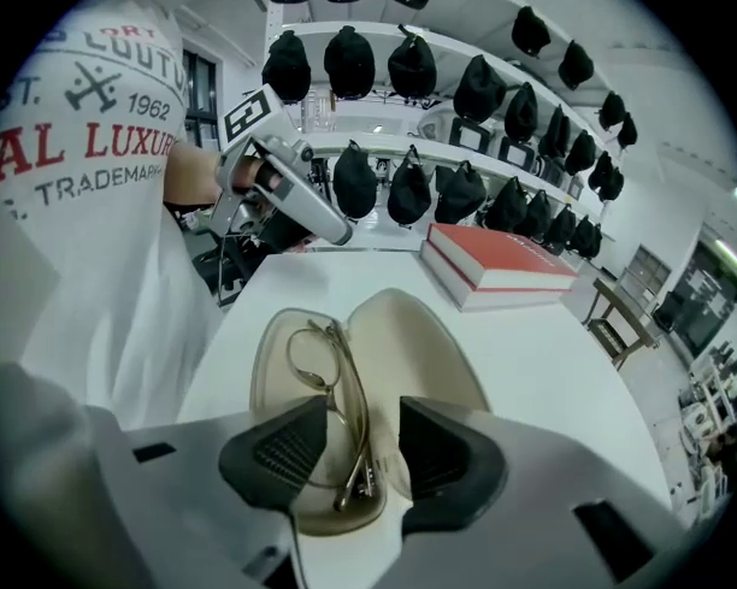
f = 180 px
- Give the pixel coordinates of a red book.
- x=500, y=261
